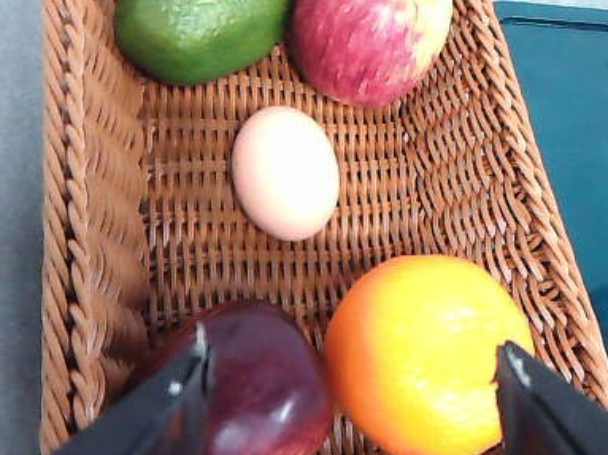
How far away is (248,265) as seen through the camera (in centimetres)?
30.9

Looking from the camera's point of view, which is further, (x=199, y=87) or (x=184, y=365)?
(x=199, y=87)

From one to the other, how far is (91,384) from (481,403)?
12.7cm

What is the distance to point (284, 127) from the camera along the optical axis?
0.30 meters

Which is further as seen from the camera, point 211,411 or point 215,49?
point 215,49

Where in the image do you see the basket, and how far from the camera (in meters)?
[92, 210], 0.250 meters

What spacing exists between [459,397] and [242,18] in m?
0.18

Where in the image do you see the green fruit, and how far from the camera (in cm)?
(203, 8), 29.4 cm

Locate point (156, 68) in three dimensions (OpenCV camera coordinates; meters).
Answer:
(-0.062, -0.068, 0.309)

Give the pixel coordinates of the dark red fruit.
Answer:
(257, 403)

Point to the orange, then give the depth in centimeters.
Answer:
(427, 362), 24.7 centimeters

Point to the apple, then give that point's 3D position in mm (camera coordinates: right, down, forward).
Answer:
(372, 15), at (29, -89, 298)

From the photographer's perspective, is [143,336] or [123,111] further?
[123,111]

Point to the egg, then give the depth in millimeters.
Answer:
(288, 173), 291 millimeters

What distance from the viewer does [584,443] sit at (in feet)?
0.30

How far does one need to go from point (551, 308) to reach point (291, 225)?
110mm

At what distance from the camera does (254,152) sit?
296mm

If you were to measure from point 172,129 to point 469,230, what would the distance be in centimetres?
14.1

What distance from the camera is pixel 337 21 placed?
11.92 inches

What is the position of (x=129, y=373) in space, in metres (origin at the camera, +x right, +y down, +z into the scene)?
(-0.059, 0.049, 0.253)

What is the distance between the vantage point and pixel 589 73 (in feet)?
1.40

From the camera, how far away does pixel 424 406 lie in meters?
0.24

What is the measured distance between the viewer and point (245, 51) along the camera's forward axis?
315mm
